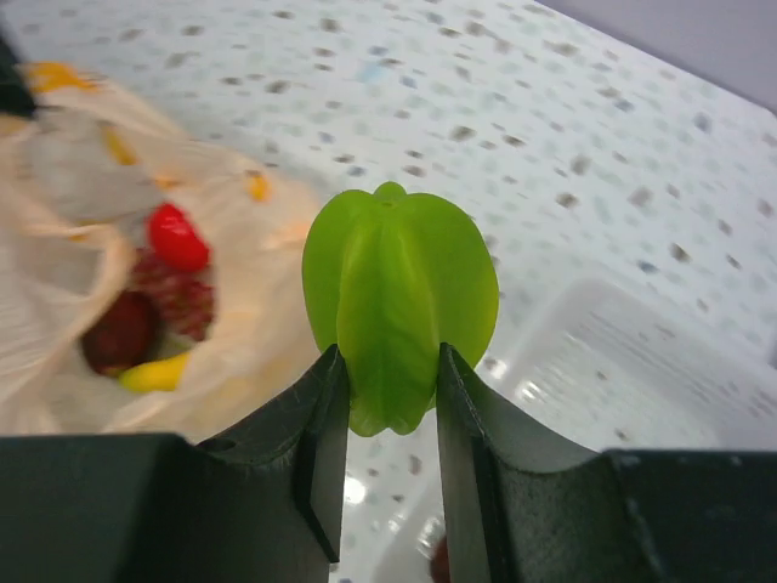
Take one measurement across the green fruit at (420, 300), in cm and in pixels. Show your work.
True span: about 6.4 cm
Edge pixels: (313, 328), (496, 282)
Span in pixels = sqrt((496 - 313)^2 + (328 - 282)^2) = 189 px
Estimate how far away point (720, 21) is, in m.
0.485
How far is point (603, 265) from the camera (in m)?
0.511
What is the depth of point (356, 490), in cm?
48.2
